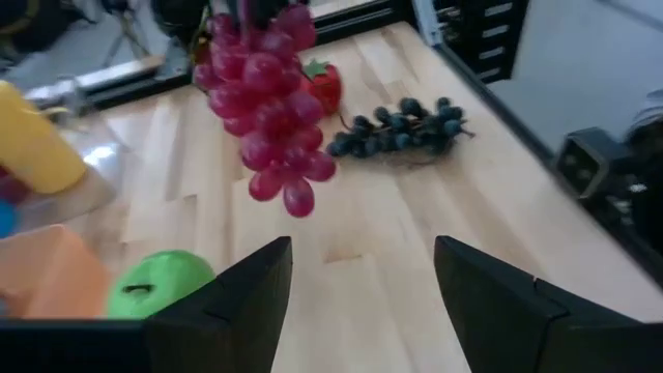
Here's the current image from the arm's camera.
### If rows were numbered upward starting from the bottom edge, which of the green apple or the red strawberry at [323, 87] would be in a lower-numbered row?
the green apple

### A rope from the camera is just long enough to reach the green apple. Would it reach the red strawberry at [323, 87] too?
no

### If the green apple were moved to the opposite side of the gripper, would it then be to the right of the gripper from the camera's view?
yes

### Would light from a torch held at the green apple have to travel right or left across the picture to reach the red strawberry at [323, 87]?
right

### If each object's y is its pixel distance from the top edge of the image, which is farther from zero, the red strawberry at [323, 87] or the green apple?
the green apple

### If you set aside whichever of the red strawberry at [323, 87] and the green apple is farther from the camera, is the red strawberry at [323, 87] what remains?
no

